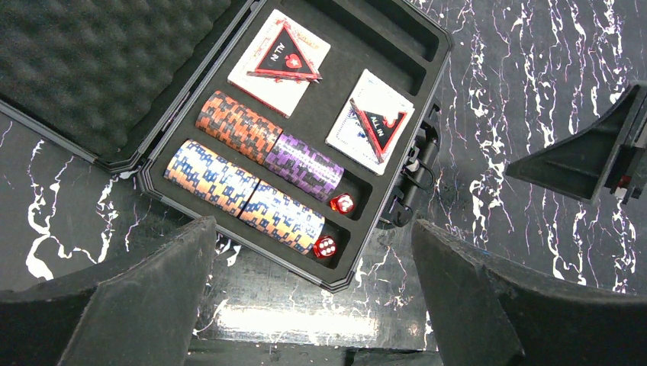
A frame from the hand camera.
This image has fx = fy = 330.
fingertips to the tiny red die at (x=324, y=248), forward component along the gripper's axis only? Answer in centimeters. Around 7.2cm.
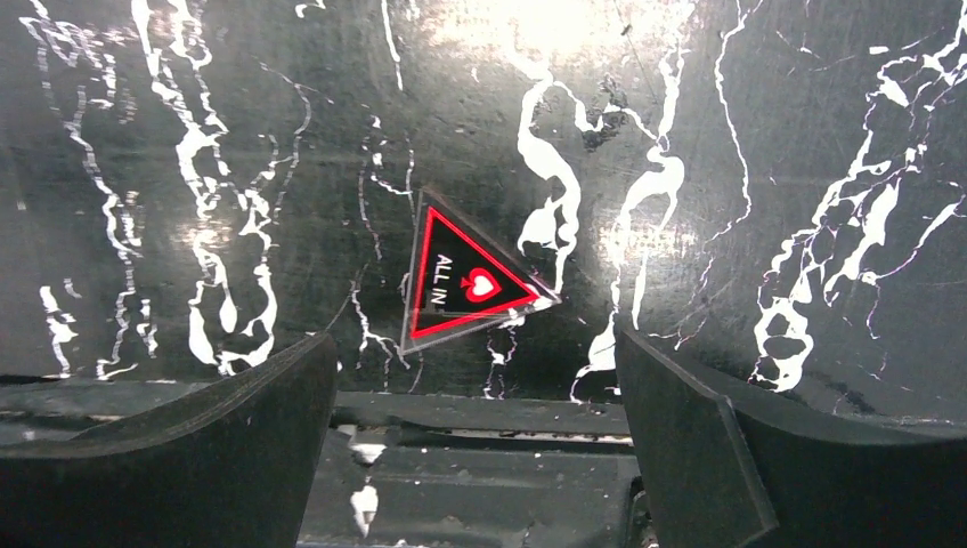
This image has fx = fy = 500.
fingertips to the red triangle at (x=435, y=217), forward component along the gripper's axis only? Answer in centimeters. Around 6.0cm.
